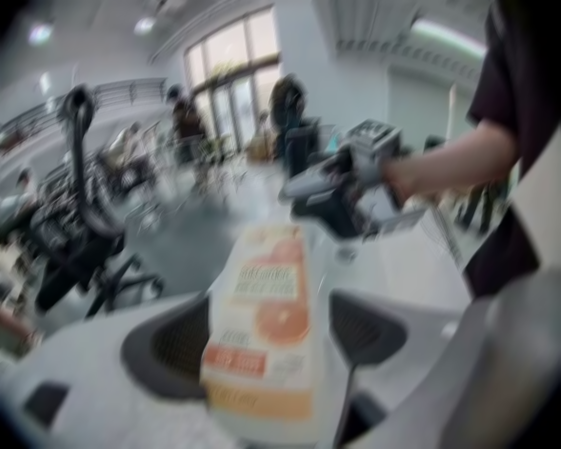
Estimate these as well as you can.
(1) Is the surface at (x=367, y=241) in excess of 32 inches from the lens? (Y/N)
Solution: N
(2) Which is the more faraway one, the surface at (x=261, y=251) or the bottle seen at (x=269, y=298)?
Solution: surface at (x=261, y=251)
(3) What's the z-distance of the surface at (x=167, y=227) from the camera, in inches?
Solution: 48.2
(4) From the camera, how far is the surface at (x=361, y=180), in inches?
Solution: 6.1
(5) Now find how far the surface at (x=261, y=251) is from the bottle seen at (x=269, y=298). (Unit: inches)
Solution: 2.2
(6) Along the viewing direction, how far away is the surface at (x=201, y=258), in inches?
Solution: 34.7
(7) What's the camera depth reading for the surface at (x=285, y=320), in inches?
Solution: 3.7
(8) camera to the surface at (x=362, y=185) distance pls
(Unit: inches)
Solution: 6.2
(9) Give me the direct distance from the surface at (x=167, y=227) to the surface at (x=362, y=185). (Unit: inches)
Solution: 64.7
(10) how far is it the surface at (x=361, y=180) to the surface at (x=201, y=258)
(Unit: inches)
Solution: 39.5
